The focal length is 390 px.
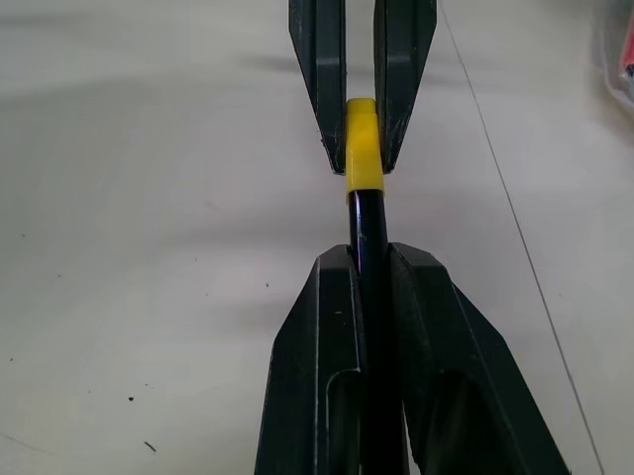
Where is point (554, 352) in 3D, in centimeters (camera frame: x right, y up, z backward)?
(14.1, -6.7, -22.5)

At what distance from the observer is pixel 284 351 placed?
0.065 metres

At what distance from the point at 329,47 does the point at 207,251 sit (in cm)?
12.7

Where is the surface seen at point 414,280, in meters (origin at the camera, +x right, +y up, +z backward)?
(0.019, -0.008, -0.071)

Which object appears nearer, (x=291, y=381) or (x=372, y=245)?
(x=291, y=381)

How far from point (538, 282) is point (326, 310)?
0.721 ft

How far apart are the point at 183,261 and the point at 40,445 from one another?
9.2 cm

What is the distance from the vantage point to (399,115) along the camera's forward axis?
0.339 ft

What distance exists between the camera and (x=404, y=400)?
0.071 m

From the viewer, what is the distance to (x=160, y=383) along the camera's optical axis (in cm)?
17.1

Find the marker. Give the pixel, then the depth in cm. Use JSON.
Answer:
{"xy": [369, 223], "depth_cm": 9.3}

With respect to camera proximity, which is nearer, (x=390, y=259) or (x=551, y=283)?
(x=390, y=259)

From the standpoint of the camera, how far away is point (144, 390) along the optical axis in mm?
168

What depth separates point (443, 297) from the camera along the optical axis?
0.223ft

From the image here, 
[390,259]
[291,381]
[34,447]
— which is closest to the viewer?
[291,381]

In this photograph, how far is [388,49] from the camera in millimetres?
103

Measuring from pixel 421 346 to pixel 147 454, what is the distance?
0.483 feet

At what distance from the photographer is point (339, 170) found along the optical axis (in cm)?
10.5
